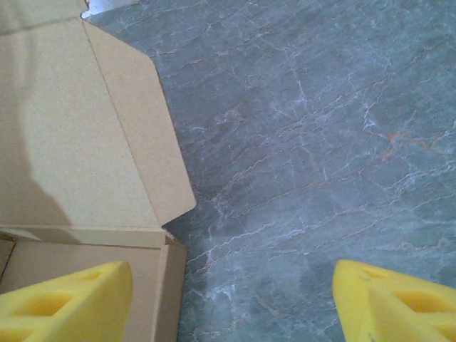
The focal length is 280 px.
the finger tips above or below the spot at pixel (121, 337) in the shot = Above
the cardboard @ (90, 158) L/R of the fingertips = Left
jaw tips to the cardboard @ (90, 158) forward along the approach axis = 10.0 centimetres
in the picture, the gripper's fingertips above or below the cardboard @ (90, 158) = Below
